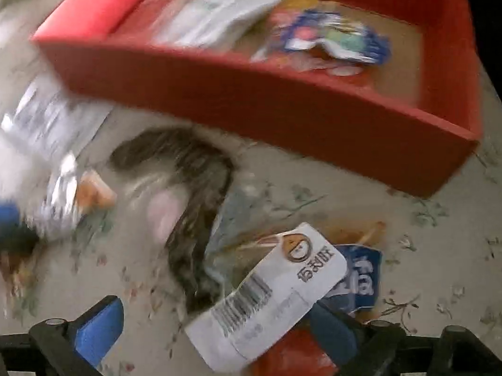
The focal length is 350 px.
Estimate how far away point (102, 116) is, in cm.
24.4
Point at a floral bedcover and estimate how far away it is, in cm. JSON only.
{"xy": [446, 244], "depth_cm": 18.0}
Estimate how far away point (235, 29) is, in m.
0.23
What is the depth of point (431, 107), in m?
0.20
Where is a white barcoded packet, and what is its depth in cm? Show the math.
Pixel: (267, 296)
Edge pixels: (204, 360), (327, 240)
Size in pixels = sqrt((327 - 204)^2 + (360 - 240)^2) = 172 px
True size: about 8.2 cm
Depth = focal length * true size / size in pixels = 350 * 8.2 / 172 = 16.7 cm
